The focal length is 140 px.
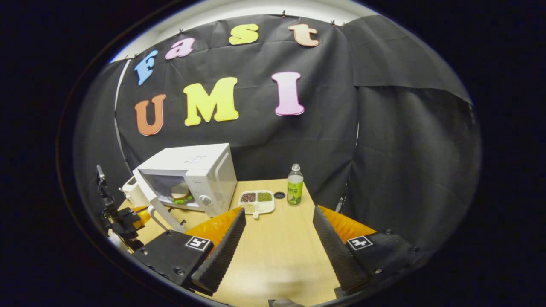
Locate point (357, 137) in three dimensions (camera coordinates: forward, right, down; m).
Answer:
(0.783, 0.551, -0.150)

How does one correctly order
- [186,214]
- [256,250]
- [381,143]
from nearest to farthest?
[256,250], [186,214], [381,143]

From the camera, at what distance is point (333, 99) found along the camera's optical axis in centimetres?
70.4

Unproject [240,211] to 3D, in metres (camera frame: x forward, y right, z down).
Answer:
(0.133, -0.037, 0.066)

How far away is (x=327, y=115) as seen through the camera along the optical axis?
0.748 m

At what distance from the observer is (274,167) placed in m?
0.881

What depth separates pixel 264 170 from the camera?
88.8cm

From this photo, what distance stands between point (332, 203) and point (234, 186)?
88.4 cm

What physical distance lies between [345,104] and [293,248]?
0.874 metres

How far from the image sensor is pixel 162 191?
1.647ft

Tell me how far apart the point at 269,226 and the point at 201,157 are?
399 millimetres

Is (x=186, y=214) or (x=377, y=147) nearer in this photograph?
(x=186, y=214)

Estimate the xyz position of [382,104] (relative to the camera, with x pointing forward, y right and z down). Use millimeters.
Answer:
(485, 557, -308)

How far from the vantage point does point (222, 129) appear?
2.540 feet

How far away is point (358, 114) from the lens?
70.8 centimetres

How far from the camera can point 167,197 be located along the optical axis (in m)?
0.498

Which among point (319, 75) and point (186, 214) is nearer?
point (186, 214)

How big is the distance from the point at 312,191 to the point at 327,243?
0.936 m

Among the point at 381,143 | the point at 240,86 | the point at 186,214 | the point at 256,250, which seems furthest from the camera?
the point at 240,86

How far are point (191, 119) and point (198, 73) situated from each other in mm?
341

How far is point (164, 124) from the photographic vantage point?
0.670 meters

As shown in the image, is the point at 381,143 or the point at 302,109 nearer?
the point at 381,143

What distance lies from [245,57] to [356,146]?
0.969 m
